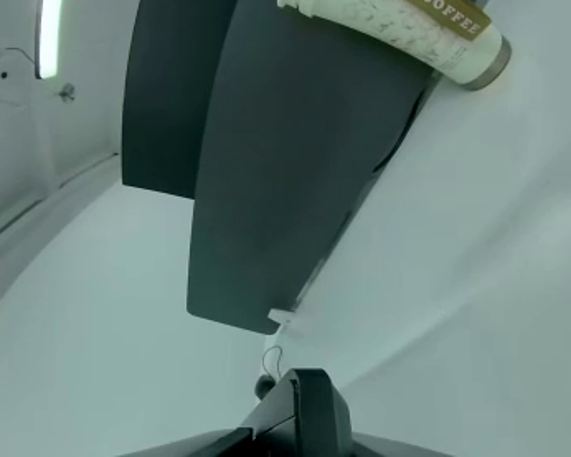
Point (131,428) sits 84 cm from the camera.
Point (83,365) sits 103 cm from the camera.
Point (117,329) sits 128 cm from the camera.
Point (185,124) sits 48 cm from the camera.
